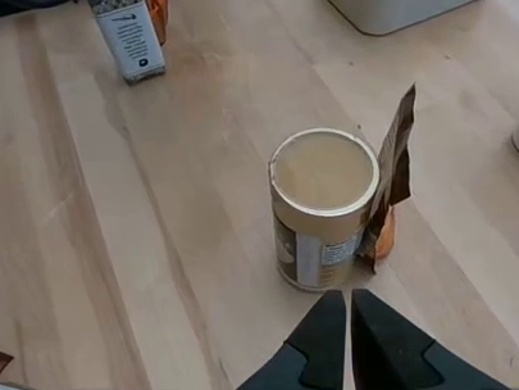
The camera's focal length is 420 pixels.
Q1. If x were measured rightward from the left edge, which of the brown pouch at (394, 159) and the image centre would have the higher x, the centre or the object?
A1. The object.

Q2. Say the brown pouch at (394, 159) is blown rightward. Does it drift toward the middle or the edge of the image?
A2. The edge.

